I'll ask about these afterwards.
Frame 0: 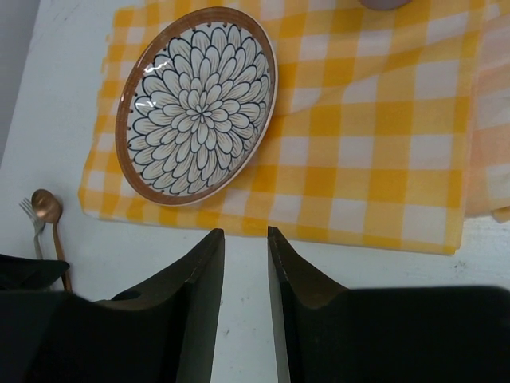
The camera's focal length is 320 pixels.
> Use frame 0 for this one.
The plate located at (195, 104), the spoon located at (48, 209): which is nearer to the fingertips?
the plate
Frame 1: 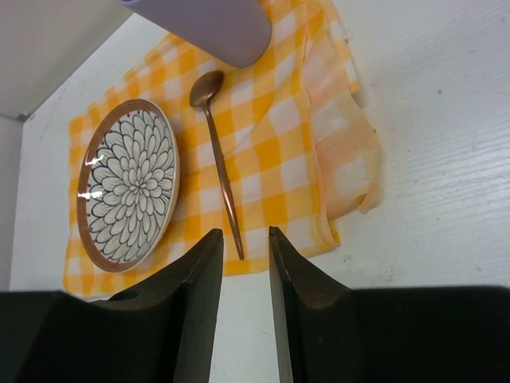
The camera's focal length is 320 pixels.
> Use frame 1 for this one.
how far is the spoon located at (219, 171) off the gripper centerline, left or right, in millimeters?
30 millimetres to the left
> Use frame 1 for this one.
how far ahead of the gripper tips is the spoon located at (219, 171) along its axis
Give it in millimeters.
about 135 millimetres
